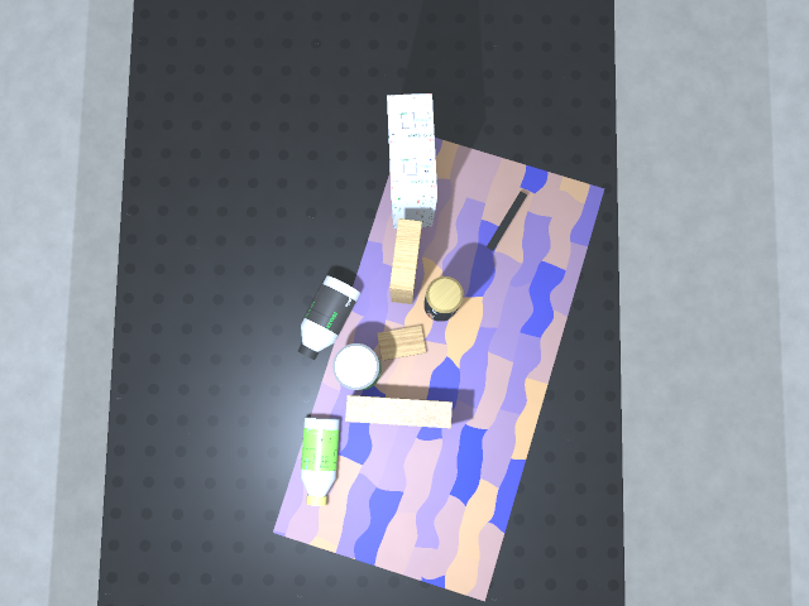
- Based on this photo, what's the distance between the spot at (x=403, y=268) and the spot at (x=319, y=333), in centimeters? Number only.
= 18
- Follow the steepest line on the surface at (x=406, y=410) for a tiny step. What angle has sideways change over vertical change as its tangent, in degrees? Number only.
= 90
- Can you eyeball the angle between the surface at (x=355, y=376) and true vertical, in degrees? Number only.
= 90
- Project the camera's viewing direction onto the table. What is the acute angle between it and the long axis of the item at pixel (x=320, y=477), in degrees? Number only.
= 3
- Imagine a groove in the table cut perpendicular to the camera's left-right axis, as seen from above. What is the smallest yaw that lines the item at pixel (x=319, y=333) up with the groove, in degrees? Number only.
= 27
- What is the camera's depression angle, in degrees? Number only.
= 83
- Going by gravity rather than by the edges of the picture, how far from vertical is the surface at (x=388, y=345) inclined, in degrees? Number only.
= 90
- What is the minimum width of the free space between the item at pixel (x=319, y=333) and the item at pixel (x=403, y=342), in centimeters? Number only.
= 5
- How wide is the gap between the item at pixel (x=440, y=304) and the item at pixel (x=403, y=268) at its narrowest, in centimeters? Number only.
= 2
